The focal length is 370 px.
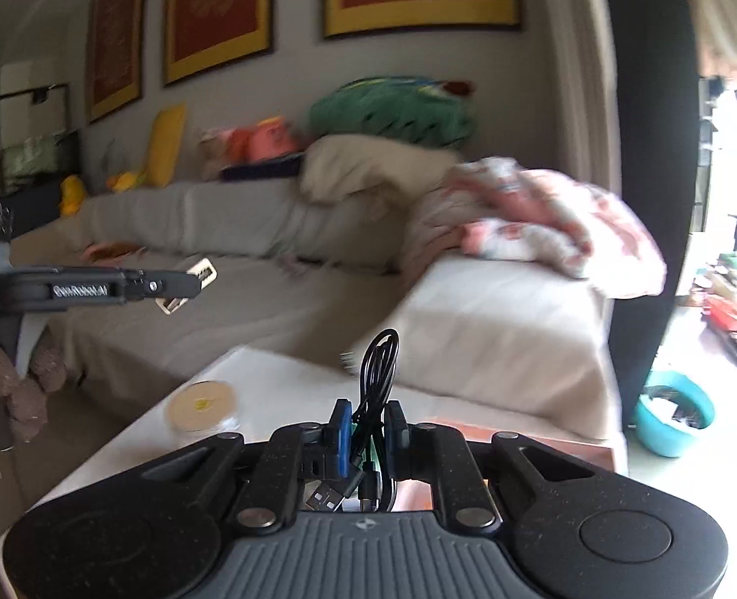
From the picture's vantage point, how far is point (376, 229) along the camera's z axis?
3.435 ft

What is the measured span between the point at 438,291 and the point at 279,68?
1.246 m

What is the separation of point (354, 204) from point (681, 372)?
53.15 inches

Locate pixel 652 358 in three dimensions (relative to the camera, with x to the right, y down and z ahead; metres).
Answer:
(0.825, 0.157, 0.834)

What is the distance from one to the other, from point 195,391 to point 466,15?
126.4cm

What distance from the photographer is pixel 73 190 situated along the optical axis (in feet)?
5.416

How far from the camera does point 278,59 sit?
119.4 cm

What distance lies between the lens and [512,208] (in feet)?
1.797

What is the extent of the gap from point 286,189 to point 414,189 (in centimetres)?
43.6

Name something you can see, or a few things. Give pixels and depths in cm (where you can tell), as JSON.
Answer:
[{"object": "cream cushion", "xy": [375, 170], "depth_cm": 93.7}, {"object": "coiled black USB cable", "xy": [378, 368]}, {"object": "round tan disc", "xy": [204, 402], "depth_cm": 31.0}, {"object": "teal basin", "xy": [674, 417]}, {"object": "green plush", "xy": [395, 110], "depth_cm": 90.3}, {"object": "grey L-shaped sofa", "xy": [187, 219], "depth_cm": 134.7}]

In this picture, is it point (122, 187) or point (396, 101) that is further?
point (122, 187)

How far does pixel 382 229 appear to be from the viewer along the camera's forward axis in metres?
1.039

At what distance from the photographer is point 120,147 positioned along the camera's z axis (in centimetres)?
166.5

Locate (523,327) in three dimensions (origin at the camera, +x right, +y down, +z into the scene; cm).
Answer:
(17.1, 2.9, 38.4)

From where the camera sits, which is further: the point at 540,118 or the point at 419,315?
the point at 540,118

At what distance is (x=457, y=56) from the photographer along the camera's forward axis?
3.219 feet

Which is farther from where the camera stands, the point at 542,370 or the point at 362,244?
the point at 362,244

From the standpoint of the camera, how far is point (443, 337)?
426mm
